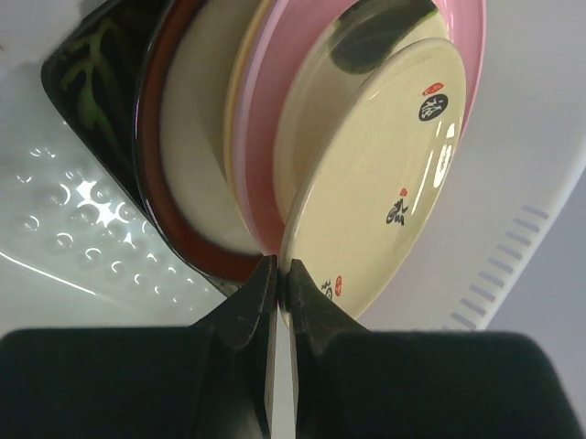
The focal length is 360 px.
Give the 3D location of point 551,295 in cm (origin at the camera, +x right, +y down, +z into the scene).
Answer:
(31.9, 8.8, 42.6)

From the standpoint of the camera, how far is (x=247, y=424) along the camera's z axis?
7.2cm

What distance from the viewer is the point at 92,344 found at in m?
0.033

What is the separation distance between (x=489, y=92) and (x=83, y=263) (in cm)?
29.1

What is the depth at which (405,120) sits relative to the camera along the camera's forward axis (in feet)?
0.564

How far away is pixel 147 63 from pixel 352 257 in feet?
0.439

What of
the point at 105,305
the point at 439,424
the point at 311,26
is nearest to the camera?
the point at 439,424

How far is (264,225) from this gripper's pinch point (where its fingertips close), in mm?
33

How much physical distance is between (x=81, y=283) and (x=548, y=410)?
8.46 inches

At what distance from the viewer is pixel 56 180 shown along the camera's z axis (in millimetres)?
169

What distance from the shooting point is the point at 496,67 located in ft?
0.815

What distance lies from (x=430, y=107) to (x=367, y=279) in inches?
4.13

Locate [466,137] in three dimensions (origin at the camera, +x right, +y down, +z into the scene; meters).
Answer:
(0.139, -0.066, 0.274)

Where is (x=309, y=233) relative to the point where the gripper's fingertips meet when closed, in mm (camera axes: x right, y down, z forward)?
(12, -13, 4)

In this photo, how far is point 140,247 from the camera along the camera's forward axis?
21.2cm

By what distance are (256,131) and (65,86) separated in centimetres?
7.3

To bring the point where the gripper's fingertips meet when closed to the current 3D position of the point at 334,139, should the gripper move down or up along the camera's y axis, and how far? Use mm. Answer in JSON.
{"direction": "up", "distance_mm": 50}

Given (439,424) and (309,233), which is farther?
(309,233)

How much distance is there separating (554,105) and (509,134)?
0.101 ft

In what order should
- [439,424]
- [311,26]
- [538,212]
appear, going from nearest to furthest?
[439,424] → [311,26] → [538,212]

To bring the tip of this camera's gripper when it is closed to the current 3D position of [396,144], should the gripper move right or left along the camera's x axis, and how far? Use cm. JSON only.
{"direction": "right", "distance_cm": 5.7}

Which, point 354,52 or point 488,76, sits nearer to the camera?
point 354,52

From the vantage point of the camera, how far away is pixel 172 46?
0.483ft

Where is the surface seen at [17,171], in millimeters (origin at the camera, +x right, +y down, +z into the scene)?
(-118, -23, 157)

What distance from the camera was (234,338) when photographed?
6.9 centimetres

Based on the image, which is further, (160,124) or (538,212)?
(538,212)

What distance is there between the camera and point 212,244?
205 millimetres
